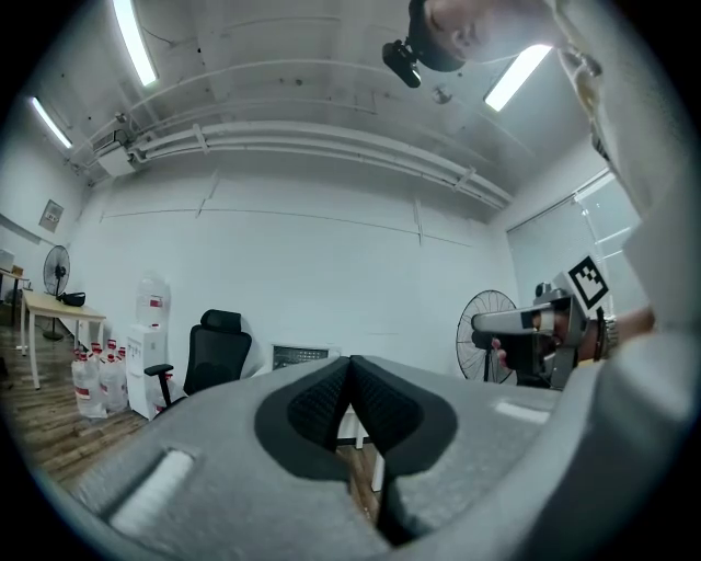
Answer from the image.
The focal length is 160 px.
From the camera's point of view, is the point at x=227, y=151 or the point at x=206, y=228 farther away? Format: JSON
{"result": "point at x=227, y=151"}
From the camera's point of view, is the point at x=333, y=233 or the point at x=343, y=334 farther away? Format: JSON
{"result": "point at x=333, y=233"}
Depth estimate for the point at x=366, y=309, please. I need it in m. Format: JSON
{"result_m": 1.46}
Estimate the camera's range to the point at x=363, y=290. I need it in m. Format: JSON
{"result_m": 1.50}
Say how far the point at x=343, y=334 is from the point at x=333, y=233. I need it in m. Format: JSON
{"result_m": 0.96}
